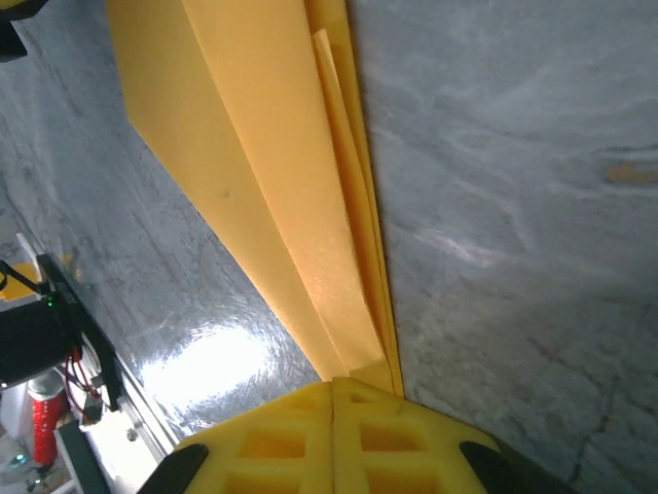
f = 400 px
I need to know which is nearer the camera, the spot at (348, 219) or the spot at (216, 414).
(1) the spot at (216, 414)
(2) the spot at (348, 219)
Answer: (2)
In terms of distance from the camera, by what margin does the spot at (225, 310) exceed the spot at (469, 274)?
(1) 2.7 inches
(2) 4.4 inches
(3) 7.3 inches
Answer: (1)
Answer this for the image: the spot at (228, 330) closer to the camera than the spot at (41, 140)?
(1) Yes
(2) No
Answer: (1)
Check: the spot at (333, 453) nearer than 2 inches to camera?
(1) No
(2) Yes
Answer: (1)
